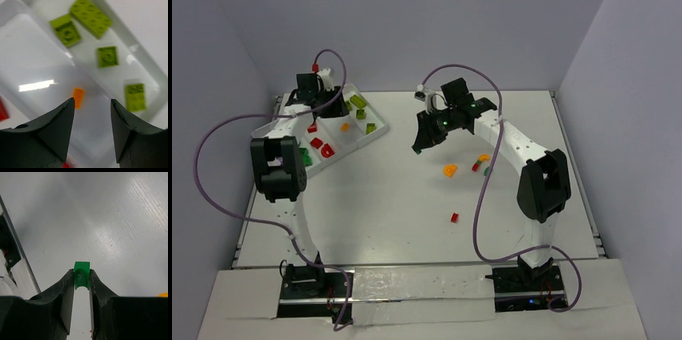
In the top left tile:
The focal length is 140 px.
(1) How far must the jaws travel forward to reach the level of the orange lego located at <78, 97>? Report lengths in meters.
Solution: 0.041m
(2) How far left or right of the fingertips is the orange lego located at <78, 97>? Report lengths in meters.
Solution: left by 0.025m
